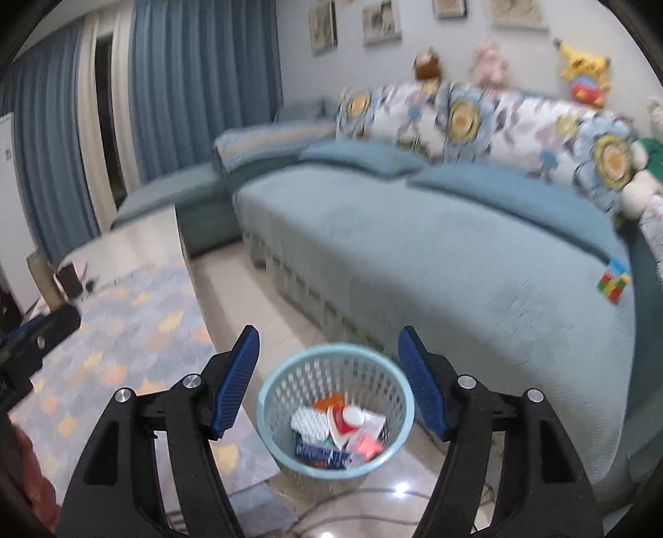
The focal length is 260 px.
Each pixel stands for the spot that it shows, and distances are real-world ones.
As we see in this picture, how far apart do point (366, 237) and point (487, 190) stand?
0.371m

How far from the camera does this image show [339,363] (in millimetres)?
514

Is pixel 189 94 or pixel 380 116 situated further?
pixel 189 94

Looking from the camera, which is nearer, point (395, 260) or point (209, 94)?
point (395, 260)

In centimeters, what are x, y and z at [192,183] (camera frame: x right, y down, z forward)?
(-82.3, -50.2, 129.4)

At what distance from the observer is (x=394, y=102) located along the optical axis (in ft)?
2.998

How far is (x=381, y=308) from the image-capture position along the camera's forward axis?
1.610 ft

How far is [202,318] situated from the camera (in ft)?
1.263

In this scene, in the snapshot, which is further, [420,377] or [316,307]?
[316,307]

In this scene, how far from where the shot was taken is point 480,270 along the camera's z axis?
1.287 feet

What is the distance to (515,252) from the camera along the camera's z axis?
40.7cm

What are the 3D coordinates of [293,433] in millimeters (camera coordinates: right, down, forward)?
(-85, 373, 487)

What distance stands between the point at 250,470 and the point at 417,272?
1.267ft

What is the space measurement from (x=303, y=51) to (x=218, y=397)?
245.5cm

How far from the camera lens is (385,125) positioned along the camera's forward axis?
3.162 ft

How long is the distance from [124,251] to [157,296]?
44.5cm

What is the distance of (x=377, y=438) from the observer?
0.435 meters

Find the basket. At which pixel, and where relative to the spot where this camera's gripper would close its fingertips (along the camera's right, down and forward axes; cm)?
(336, 408), offset (0.9, 25.5, 35.0)
